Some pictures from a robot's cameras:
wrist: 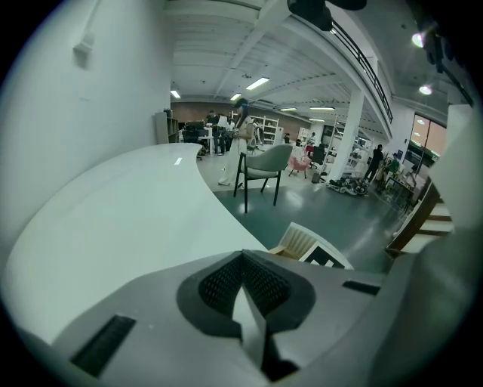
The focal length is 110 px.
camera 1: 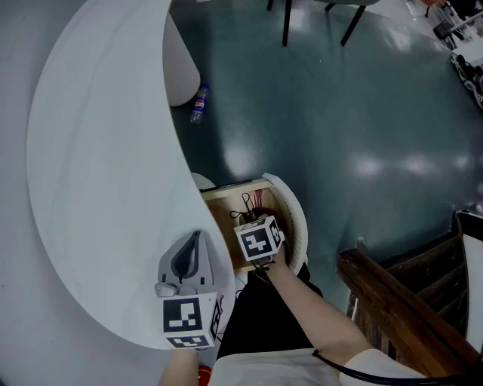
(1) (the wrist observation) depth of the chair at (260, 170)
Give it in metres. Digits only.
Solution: 1.04
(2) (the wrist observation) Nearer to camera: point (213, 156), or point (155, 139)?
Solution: point (155, 139)
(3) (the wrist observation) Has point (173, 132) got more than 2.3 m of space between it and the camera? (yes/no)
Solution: No.
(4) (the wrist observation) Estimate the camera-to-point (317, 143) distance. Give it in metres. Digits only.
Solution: 5.03
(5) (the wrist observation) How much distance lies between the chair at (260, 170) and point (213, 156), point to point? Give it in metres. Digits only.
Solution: 3.40
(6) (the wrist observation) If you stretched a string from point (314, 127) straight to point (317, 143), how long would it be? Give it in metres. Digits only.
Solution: 0.94
